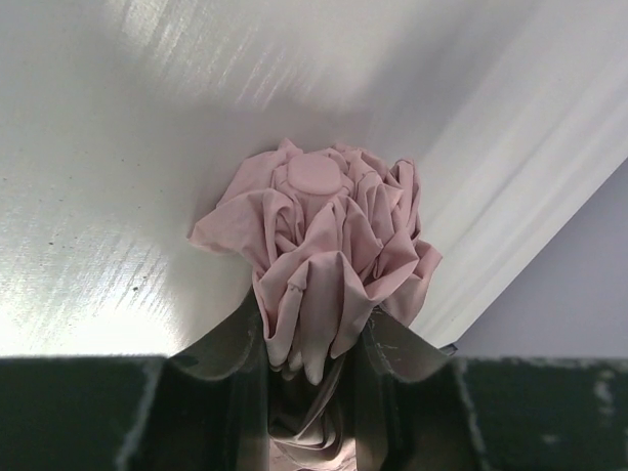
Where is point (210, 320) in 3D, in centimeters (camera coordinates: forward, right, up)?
(16.0, -4.1, -3.4)

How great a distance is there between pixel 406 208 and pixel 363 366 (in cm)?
6.0

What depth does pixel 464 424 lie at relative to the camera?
3.6 cm

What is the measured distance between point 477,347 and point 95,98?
0.819 meters

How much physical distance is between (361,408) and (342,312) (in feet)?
0.075

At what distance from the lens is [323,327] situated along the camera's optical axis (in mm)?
101

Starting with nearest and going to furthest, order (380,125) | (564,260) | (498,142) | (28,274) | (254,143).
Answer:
(28,274), (254,143), (380,125), (498,142), (564,260)

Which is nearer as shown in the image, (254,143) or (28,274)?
(28,274)

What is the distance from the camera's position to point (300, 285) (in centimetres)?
9.7

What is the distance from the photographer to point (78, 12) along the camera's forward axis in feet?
0.231

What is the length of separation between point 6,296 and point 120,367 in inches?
3.18

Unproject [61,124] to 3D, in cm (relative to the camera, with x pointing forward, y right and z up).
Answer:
(8.0, -5.0, 2.2)

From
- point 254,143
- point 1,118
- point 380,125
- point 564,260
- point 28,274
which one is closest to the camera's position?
point 1,118

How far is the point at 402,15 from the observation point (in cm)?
11.8

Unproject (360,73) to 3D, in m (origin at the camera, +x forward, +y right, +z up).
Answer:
(0.122, 0.014, 0.050)

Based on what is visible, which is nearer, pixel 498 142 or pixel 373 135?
pixel 373 135

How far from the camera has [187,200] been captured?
113 millimetres

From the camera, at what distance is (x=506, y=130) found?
0.227 meters

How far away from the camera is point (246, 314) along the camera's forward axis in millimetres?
107

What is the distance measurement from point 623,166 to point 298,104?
2.494ft

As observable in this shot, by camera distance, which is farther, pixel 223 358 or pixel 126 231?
pixel 126 231

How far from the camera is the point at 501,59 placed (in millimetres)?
171

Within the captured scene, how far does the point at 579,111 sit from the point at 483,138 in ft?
0.460
